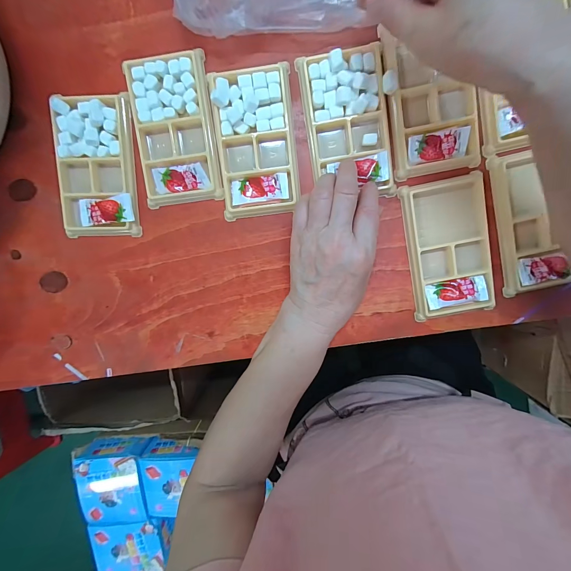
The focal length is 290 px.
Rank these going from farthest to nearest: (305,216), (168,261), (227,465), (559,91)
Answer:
(168,261) > (227,465) > (305,216) > (559,91)

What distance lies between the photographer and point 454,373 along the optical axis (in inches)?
16.22

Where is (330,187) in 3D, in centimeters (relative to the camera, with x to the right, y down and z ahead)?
(3.8, -8.2, 24.7)

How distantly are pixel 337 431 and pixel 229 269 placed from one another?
0.21m

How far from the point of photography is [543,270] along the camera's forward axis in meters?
0.29

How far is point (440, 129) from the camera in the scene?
27.4cm

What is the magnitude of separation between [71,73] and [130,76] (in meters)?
0.07

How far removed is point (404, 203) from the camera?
29.2cm

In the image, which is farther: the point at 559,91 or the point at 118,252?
the point at 118,252

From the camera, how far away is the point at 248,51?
0.28m

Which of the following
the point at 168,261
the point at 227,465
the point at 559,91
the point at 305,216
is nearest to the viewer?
the point at 559,91

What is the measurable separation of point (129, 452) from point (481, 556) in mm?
729

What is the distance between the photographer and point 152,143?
0.980 ft

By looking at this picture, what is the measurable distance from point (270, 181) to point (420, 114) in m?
0.16

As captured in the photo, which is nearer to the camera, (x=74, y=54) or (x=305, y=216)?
(x=305, y=216)

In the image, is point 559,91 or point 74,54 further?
point 74,54

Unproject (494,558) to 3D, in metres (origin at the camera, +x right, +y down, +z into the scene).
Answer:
(0.111, 0.145, 0.157)

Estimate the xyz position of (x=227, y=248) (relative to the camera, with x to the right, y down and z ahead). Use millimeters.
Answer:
(-62, -39, 312)

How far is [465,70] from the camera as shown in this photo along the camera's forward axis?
0.18m

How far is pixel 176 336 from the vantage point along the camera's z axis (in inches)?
12.94

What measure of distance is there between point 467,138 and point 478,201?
60 mm

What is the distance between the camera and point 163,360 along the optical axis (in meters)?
0.34

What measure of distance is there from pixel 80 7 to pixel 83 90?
0.245ft
